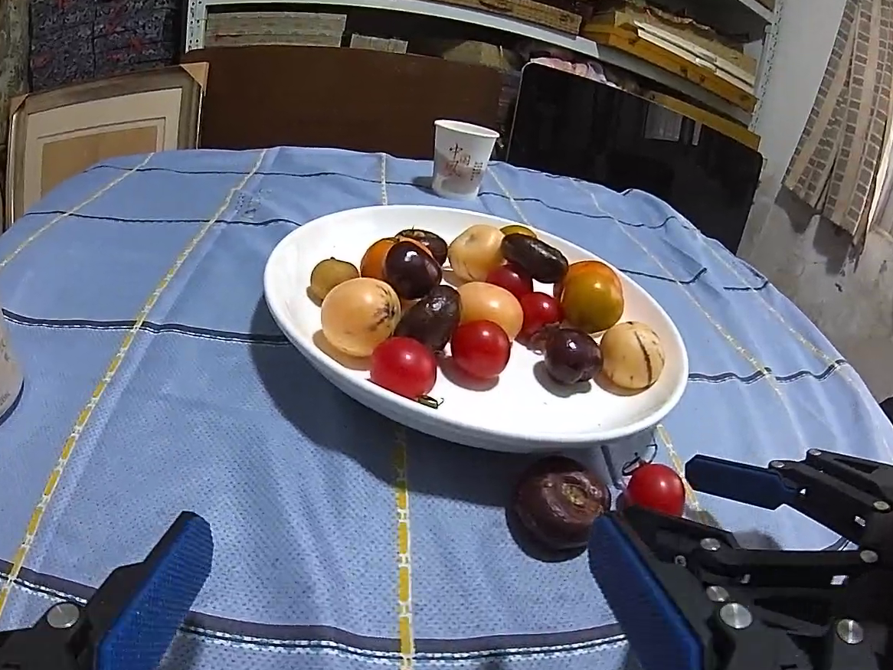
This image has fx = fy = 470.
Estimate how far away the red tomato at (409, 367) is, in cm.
20.7
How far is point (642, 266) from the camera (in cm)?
44.8
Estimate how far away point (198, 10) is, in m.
0.899
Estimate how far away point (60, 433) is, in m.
0.184
